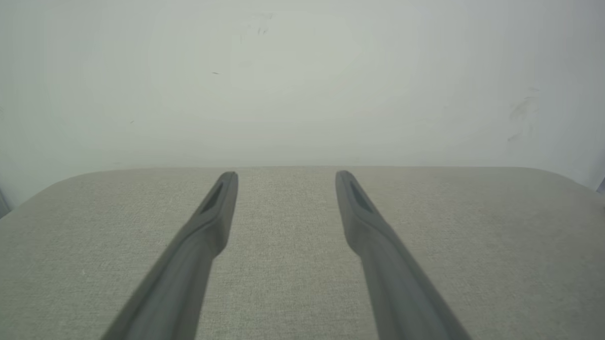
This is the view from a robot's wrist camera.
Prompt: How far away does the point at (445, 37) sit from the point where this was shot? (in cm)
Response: ~58.2 cm

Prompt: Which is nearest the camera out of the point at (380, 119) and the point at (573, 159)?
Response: The point at (380, 119)

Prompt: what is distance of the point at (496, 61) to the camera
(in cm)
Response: ~62.7 cm

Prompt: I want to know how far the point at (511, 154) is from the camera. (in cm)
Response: ~77.3 cm

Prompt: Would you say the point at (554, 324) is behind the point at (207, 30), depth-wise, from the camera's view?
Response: No

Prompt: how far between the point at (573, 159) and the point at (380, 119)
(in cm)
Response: ~75.2 cm

